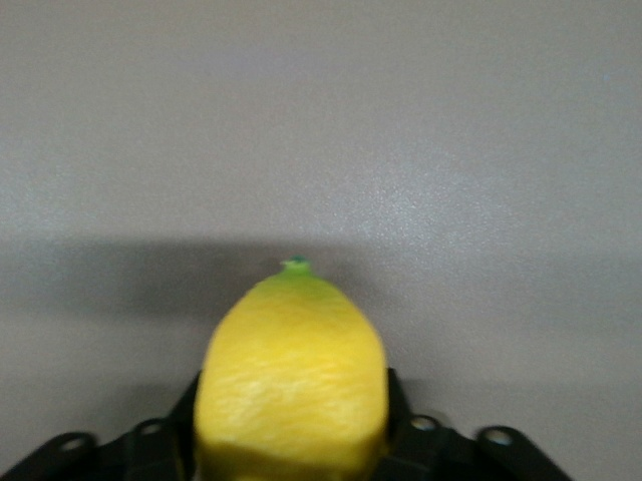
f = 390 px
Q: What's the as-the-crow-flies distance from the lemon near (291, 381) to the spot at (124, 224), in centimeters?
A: 9.8
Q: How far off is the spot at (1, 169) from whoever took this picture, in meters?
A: 0.153
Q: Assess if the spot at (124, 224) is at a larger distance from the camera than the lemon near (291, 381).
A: Yes
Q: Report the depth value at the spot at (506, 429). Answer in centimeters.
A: 10.6
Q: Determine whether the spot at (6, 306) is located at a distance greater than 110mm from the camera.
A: Yes
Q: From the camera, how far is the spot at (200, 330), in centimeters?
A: 15.4
